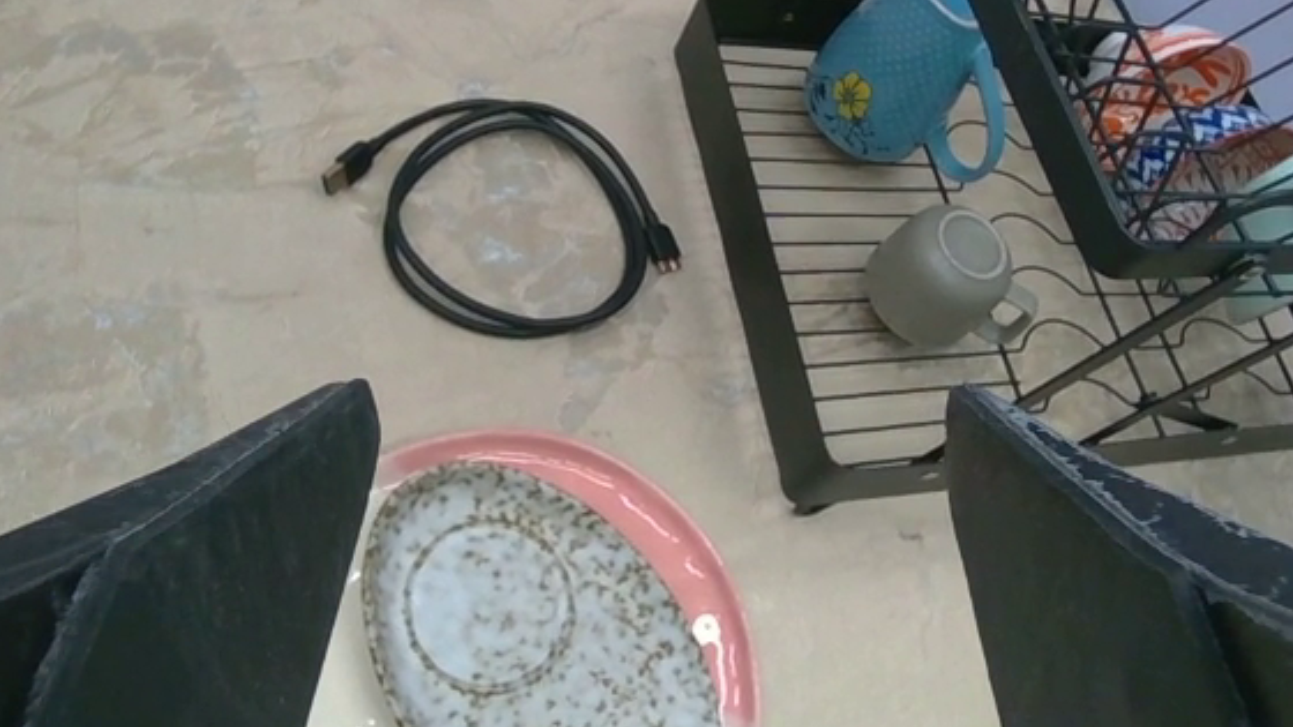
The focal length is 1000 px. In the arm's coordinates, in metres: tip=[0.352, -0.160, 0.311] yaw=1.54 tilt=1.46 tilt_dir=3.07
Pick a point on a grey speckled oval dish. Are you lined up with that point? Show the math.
Grey speckled oval dish: pixel (525, 628)
Going straight down, the gripper lands at: (428, 717)
Error right in the image ~ 0.032 m
Error up in the image ~ 0.035 m
Image right, in the arm's axes = (cos(yaw), sin(yaw)) = (cos(1.54), sin(1.54)) = (0.031, 1.000)
Image up, in the arm's axes = (-sin(yaw), cos(yaw)) = (-1.000, 0.031)
Move = error right * image right + error up * image up = 0.032 * (0.031, 1.000) + 0.035 * (-1.000, 0.031) = (-0.034, 0.033) m
Target = tip + move = (0.352, -0.160) + (-0.034, 0.033) = (0.318, -0.127) m
Length of the move = sqrt((-0.034)**2 + 0.033**2) = 0.047 m
Lined up (within 0.02 m)? 0.047 >= 0.02, so no
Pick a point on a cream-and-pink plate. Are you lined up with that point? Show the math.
Cream-and-pink plate: pixel (684, 538)
Going straight down, the gripper lands at: (428, 717)
Error right in the image ~ 0.099 m
Error up in the image ~ 0.080 m
Image right, in the arm's axes = (cos(yaw), sin(yaw)) = (cos(1.54), sin(1.54)) = (0.031, 1.000)
Image up, in the arm's axes = (-sin(yaw), cos(yaw)) = (-1.000, 0.031)
Move = error right * image right + error up * image up = 0.099 * (0.031, 1.000) + 0.080 * (-1.000, 0.031) = (-0.077, 0.101) m
Target = tip + move = (0.352, -0.160) + (-0.077, 0.101) = (0.275, -0.059) m
Length of the move = sqrt((-0.077)**2 + 0.101**2) = 0.127 m
Lined up (within 0.02 m)? 0.127 >= 0.02, so no
